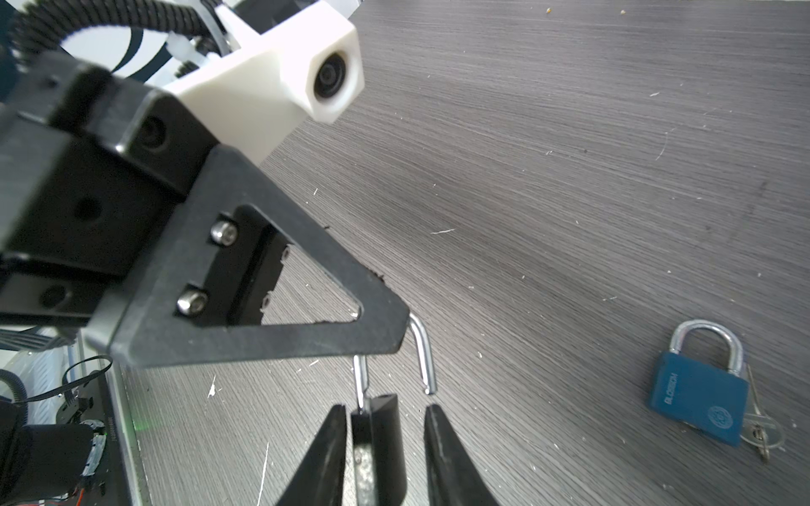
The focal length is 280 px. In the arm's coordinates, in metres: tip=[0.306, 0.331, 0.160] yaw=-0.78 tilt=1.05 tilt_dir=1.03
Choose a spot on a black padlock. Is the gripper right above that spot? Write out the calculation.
Black padlock: pixel (376, 437)
Spot straight below the gripper: (383, 417)
Offset right in the image ~ 0.002 m
Offset up in the image ~ -0.005 m
Image right, in the arm's axes = (cos(yaw), sin(yaw)) = (cos(-0.78), sin(-0.78)) = (0.711, -0.703)
Image up, in the arm's axes = (-sin(yaw), cos(yaw)) = (0.703, 0.711)
Move = offset right * image right + offset up * image up = 0.002 * (0.711, -0.703) + (-0.005) * (0.703, 0.711) = (-0.002, -0.005) m
Target = tip + move = (0.306, 0.331) + (-0.002, -0.005) = (0.304, 0.326) m
Distance to move = sqrt((-0.002)**2 + (-0.005)**2) = 0.005 m
Lined up (within 0.02 m)? 0.005 < 0.02, so yes
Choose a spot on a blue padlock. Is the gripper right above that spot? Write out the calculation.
Blue padlock: pixel (696, 396)
Spot straight below the gripper: (383, 417)
Offset right in the image ~ 0.139 m
Offset up in the image ~ 0.011 m
Image right, in the arm's axes = (cos(yaw), sin(yaw)) = (cos(-0.78), sin(-0.78)) = (0.711, -0.703)
Image up, in the arm's axes = (-sin(yaw), cos(yaw)) = (0.703, 0.711)
Move = offset right * image right + offset up * image up = 0.139 * (0.711, -0.703) + 0.011 * (0.703, 0.711) = (0.107, -0.090) m
Target = tip + move = (0.306, 0.331) + (0.107, -0.090) = (0.413, 0.241) m
Distance to move = sqrt(0.107**2 + (-0.090)**2) = 0.140 m
Lined up (within 0.02 m)? 0.140 >= 0.02, so no
